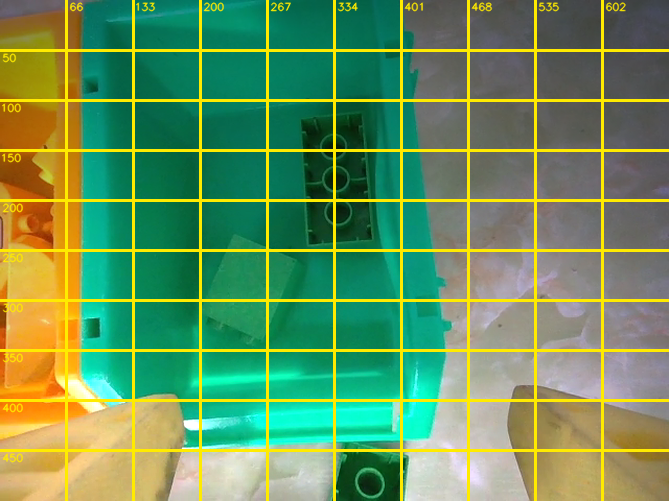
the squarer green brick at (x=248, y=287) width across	0.032 meters
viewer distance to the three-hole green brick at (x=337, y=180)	0.198 meters
